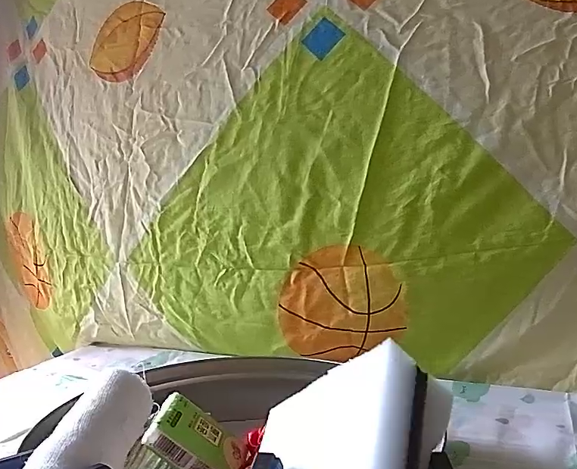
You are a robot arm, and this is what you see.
**I need to know which is nearer the camera, the towel roll at (92,422) or the white sponge block at (342,467).**
white sponge block

**the depth at the tin at (221,365)? [centimeters] Number only.**
39.0

**how far is the towel roll at (92,422) from the tin at (221,365) in real life
[centimeters] Number only.**
22.5

**If I drew a straight line from the white sponge block at (342,467) to the point at (290,435), how long would it be? [centimeters] Number only.**
2.7

**Can you tell how far the point at (389,312) is from the camera? [centimeters] Number only.**
47.5

**So is the point at (119,213) further from the camera than 50 cm, would you say?**
Yes.

